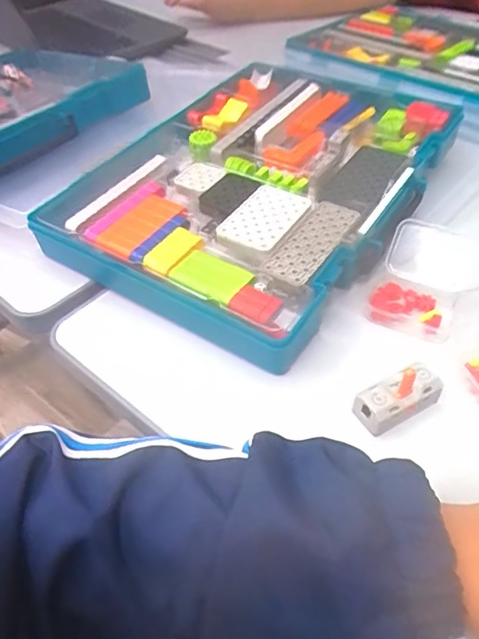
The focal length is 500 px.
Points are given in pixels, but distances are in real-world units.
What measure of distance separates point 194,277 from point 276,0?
39.86 inches

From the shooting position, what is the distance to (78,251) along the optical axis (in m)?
0.410

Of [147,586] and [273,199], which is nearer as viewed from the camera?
[147,586]

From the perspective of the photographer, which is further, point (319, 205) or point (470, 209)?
point (470, 209)

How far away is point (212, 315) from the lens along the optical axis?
35.5 cm

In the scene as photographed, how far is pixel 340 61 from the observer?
675 mm

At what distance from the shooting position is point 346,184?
0.448 meters

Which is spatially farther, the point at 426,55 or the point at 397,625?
the point at 426,55

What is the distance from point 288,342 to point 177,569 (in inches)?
6.00

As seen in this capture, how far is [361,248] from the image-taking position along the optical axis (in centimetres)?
38.9

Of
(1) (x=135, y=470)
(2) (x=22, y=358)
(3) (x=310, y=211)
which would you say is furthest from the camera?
(2) (x=22, y=358)

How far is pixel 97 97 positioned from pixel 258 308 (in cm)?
37.5

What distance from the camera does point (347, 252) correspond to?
383 millimetres

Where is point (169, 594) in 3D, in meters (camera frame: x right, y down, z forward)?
(-0.032, 0.127, 0.231)

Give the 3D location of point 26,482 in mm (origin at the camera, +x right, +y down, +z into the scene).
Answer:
(-100, 77, 234)

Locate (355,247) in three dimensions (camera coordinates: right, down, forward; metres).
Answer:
(0.090, -0.056, 0.386)

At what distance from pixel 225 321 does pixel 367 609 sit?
193 millimetres

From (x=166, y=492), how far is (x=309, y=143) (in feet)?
1.192

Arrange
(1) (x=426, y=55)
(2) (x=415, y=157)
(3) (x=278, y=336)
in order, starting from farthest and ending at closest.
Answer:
1. (1) (x=426, y=55)
2. (2) (x=415, y=157)
3. (3) (x=278, y=336)

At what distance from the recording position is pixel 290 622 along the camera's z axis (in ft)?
0.721

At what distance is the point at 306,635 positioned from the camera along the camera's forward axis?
22.1cm

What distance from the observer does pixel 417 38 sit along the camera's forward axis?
2.358ft

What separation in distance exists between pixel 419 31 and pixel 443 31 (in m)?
0.036
